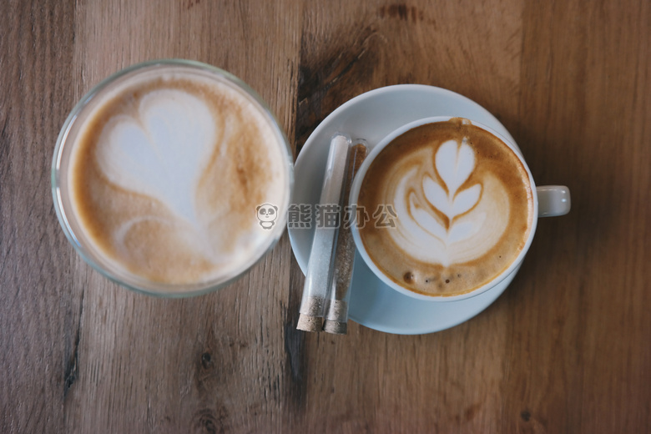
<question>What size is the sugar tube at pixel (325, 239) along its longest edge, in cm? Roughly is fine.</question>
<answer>Estimated 11 cm.</answer>
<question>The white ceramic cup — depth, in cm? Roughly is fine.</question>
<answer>28 cm from the camera.</answer>
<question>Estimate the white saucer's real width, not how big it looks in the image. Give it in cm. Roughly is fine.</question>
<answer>Close to 14 cm.</answer>
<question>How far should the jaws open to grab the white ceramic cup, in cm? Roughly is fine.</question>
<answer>Around 9 cm across.</answer>
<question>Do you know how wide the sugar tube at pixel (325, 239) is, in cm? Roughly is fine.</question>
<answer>I'd put it at 1 cm.</answer>
